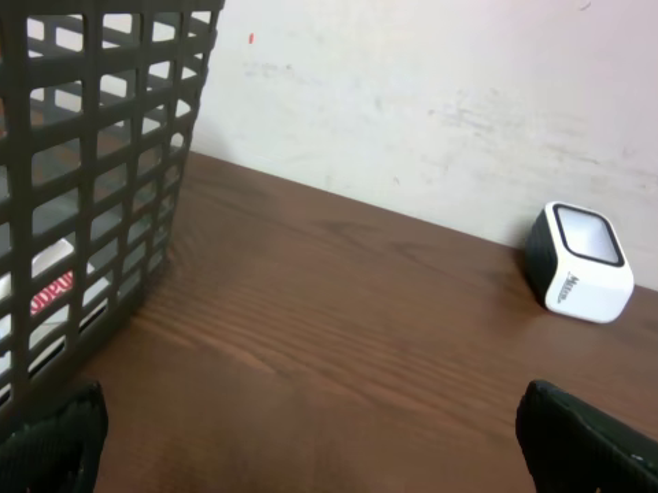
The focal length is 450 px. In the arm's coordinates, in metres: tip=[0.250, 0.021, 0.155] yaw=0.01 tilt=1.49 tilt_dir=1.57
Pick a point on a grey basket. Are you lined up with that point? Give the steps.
Grey basket: at (21, 173)
Going straight down, the gripper lands: below the picture
Error right in the picture ≈ -0.102 m
Error up in the picture ≈ 0.080 m
Picture right, in the arm's axes = (cos(yaw), sin(yaw)) = (cos(0.01), sin(0.01)) = (1.000, 0.010)
Picture up, in the arm's axes = (-sin(yaw), cos(yaw)) = (-0.010, 1.000)
Move = error right * picture right + error up * picture up = -0.102 * (1.000, 0.010) + 0.080 * (-0.010, 1.000) = (-0.103, 0.079) m
Target = tip + move = (0.250, 0.021) + (-0.103, 0.079) = (0.147, 0.100) m
Distance to move = sqrt((-0.103)^2 + 0.079^2) = 0.130 m
Lined up (within 0.02 m)? 0.130 >= 0.02, so no
